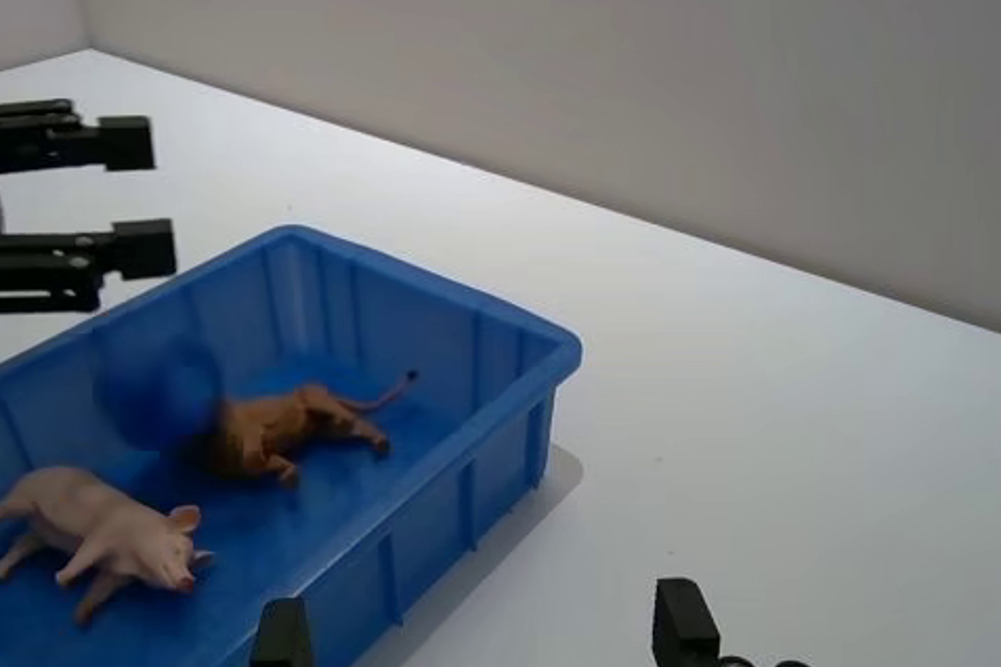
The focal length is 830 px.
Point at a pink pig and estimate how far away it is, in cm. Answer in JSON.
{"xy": [76, 514], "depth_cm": 31.7}
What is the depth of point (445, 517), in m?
0.315
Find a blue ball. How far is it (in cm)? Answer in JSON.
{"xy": [156, 391], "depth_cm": 37.9}
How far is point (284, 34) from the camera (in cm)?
72.3
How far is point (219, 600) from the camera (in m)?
0.323
